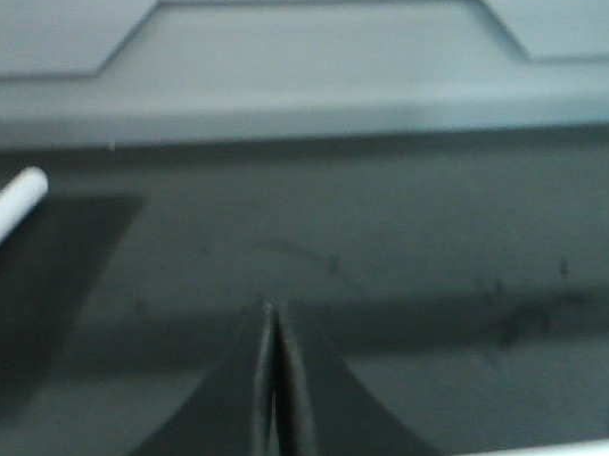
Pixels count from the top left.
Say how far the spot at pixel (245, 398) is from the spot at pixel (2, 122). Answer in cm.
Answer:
98.2 centimetres.
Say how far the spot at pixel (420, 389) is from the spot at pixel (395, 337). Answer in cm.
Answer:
6.1 centimetres.
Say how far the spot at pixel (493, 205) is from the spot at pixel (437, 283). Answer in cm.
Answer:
22.4 centimetres.
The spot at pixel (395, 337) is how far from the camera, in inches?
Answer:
18.1 inches.
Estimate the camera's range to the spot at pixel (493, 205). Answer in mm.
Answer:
714 millimetres.
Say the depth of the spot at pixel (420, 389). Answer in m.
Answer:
0.404 metres.
